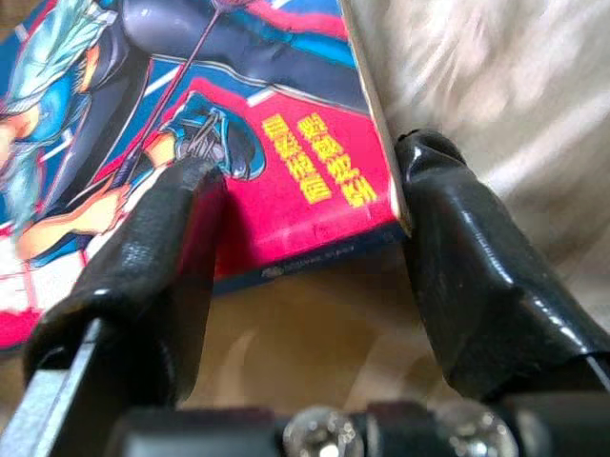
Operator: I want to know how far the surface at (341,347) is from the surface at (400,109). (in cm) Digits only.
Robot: 6.4
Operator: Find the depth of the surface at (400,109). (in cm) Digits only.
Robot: 9.6
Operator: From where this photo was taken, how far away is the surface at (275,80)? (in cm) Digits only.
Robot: 10.4
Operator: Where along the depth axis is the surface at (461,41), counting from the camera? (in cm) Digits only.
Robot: 9.5
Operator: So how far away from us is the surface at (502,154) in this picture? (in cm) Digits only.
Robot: 8.6
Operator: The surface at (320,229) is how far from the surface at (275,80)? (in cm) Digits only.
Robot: 4.7
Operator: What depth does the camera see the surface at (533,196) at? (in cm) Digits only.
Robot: 8.3
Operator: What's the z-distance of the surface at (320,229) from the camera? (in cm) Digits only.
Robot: 8.3
